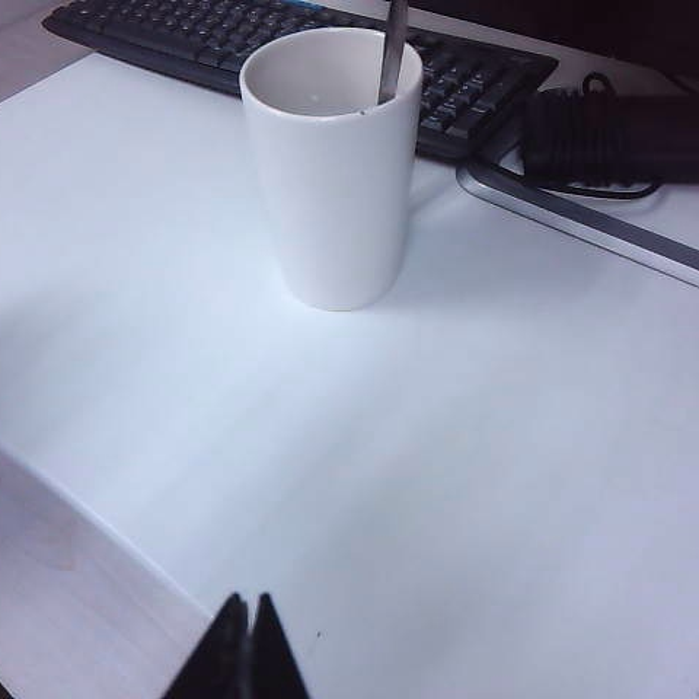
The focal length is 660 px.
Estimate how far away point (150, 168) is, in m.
0.47
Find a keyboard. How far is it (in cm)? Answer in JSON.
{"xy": [198, 42], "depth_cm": 54.2}
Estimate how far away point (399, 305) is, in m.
0.37
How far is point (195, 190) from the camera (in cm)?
45.4
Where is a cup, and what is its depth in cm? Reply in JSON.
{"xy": [331, 149], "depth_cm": 28.9}
